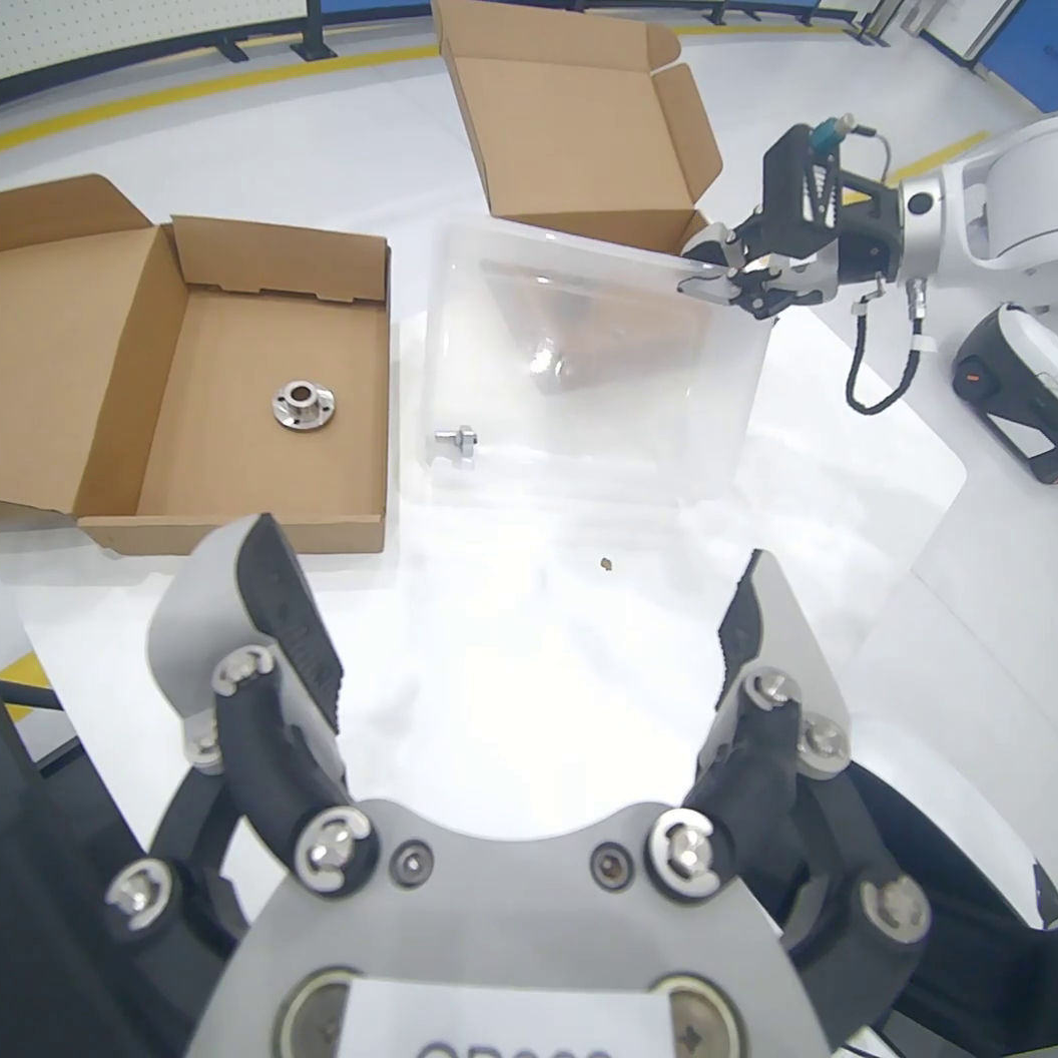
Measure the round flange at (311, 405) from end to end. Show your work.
Physical span ≈ 5.7 cm
Endpoints: (273, 405), (334, 405)
Apparent span = 334 - 273 = 61 px
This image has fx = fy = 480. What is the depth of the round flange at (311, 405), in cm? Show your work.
Depth = focal length × physical span / apparent span = 480 × 5.7 / 61 = 44.9 cm
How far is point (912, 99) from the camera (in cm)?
299.3
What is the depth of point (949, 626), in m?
1.275
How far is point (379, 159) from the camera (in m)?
1.530
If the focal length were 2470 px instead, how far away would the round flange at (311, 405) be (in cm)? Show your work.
Depth = focal length × physical span / apparent span = 2470 × 5.7 / 61 = 230.8 cm
